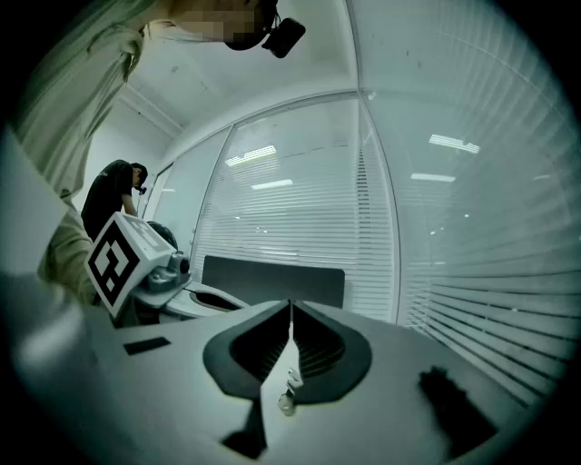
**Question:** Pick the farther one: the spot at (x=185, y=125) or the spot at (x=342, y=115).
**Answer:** The spot at (x=185, y=125)

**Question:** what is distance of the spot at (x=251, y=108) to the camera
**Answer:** 106.7 cm

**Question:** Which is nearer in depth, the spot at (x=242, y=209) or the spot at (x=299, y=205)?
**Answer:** The spot at (x=299, y=205)

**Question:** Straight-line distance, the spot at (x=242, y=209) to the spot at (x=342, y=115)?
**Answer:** 88.2 cm

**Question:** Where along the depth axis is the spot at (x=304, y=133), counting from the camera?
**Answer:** 76.3 cm

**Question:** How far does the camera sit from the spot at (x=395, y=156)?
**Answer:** 53.1 cm

